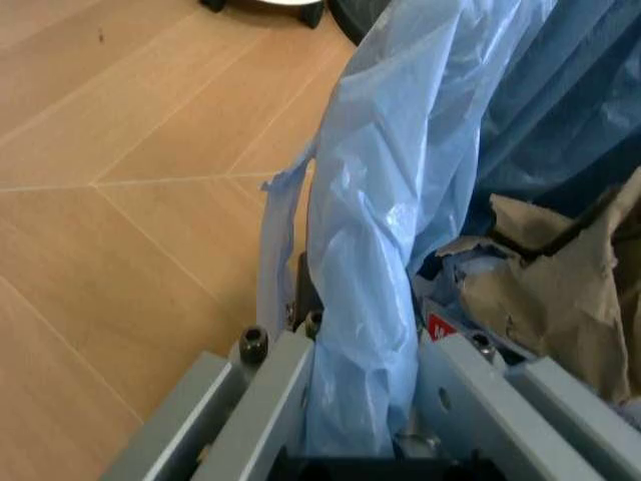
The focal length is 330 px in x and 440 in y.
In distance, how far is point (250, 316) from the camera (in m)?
0.448

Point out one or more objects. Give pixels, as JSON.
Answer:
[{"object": "crinkly light blue bag", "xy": [381, 260]}]

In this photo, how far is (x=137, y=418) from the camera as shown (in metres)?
0.369
